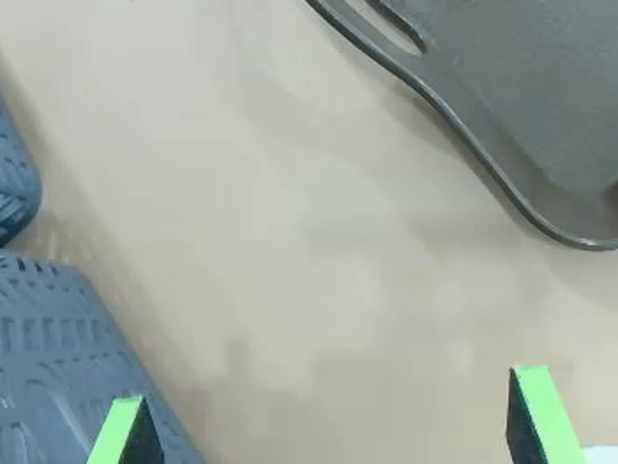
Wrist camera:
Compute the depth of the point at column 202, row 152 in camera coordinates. ~10.3 inches
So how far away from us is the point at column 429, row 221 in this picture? ~9.6 inches
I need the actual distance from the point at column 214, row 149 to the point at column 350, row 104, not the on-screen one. ~2.3 inches
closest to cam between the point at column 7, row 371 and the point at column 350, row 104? The point at column 7, row 371
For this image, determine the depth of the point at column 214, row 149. ~10.3 inches
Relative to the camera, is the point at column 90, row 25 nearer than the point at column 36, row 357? No
